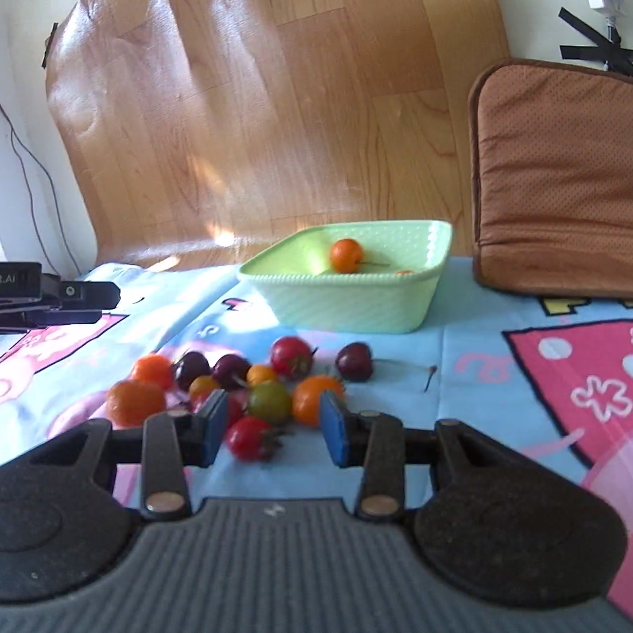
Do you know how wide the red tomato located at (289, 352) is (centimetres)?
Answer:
I'd say 2.8 centimetres.
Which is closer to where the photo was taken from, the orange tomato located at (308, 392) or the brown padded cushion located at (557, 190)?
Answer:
The closer one is the orange tomato.
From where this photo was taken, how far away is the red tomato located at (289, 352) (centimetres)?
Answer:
I'd say 23.3 centimetres.
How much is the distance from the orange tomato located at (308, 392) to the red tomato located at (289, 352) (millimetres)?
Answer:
Roughly 44 millimetres.
